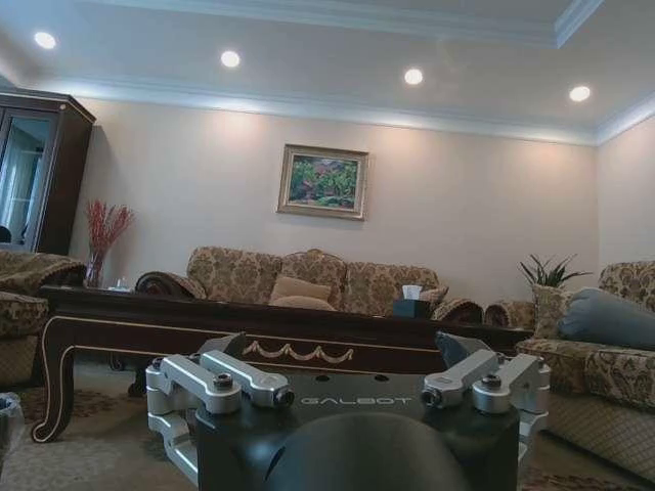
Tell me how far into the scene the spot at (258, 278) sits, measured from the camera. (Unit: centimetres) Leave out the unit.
322.3
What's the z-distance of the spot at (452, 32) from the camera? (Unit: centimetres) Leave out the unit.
283.8
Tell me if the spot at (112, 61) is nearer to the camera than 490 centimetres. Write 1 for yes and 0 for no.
1
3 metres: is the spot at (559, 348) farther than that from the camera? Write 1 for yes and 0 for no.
0
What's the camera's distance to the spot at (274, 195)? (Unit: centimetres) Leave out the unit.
367.0
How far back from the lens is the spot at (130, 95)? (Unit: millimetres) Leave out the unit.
3782
